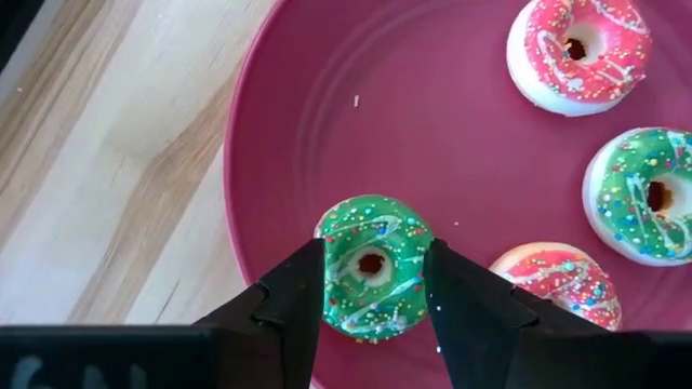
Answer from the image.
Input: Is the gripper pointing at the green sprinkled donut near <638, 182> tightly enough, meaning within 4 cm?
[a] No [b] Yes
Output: [a]
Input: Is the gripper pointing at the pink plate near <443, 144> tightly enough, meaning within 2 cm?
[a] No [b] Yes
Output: [a]
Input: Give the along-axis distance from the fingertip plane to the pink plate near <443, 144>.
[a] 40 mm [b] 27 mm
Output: [a]
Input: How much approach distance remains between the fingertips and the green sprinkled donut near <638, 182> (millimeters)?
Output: 18 mm
